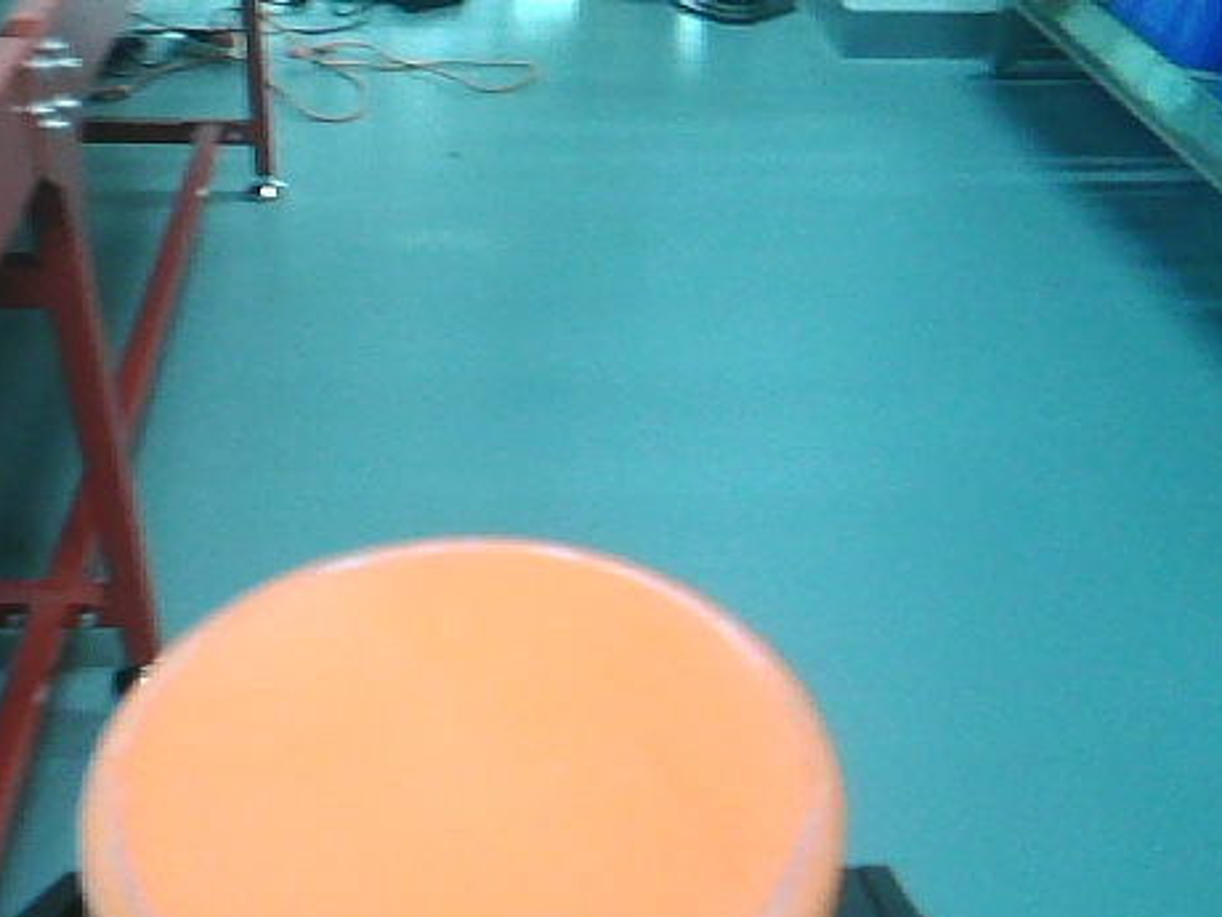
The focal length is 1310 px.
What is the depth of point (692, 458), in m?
1.928
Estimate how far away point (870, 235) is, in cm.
243.0
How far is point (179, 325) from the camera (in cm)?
218.0
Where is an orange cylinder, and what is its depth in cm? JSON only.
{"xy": [460, 830], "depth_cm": 8.8}
